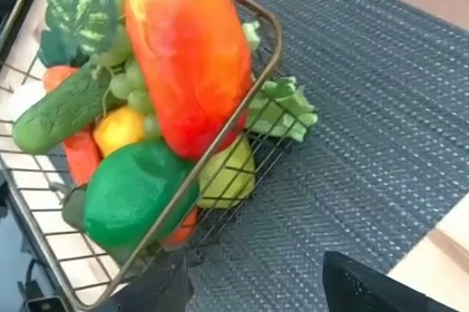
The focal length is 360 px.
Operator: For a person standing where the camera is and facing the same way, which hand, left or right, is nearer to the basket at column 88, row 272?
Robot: left
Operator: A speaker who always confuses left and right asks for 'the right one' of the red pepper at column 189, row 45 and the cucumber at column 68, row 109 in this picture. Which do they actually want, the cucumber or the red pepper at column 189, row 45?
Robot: the cucumber
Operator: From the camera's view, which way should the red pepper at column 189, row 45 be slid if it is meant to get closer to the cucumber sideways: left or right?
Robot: left
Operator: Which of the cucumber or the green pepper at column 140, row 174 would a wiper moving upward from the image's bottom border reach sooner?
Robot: the green pepper
